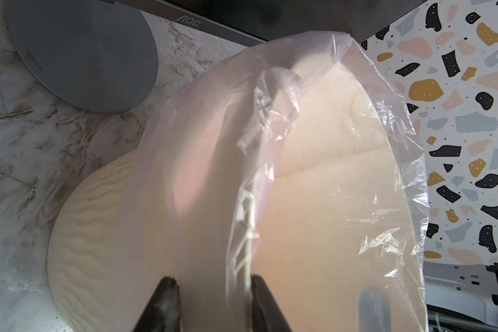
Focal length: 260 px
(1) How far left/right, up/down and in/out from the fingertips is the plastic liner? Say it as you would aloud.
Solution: one centimetre right, then four centimetres up, then zero centimetres forward
